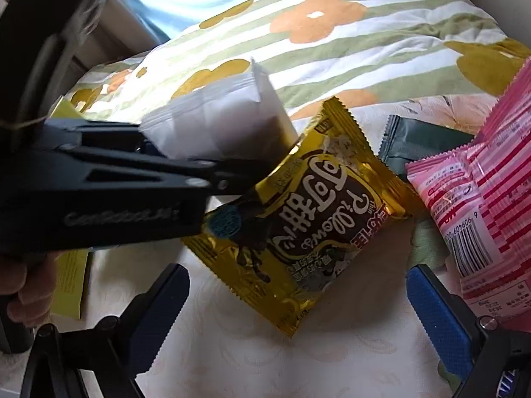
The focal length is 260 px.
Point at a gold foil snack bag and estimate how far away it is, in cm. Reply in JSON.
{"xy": [277, 245], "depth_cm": 11.8}
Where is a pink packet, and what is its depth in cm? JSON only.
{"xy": [477, 193], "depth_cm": 8.1}
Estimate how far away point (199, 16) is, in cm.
108.2
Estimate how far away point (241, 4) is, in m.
0.809
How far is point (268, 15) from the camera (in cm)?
69.3
